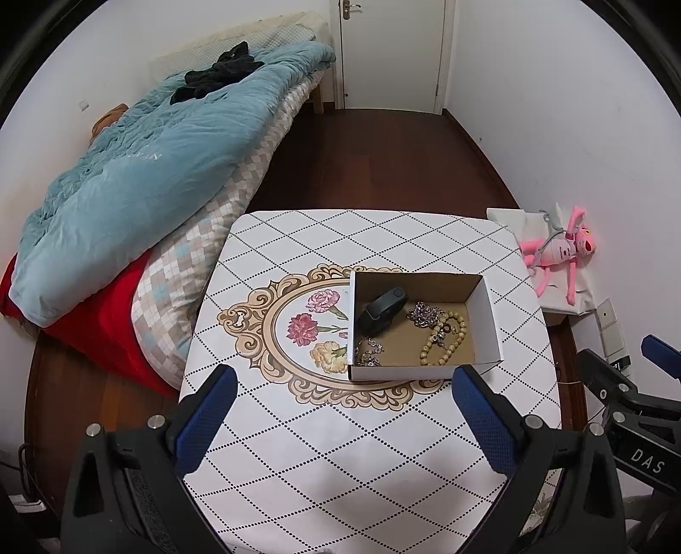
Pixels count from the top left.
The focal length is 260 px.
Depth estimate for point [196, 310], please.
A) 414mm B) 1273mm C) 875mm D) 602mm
A
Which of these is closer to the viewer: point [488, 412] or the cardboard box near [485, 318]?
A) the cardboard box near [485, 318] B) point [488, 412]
B
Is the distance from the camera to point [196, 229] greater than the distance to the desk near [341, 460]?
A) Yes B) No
A
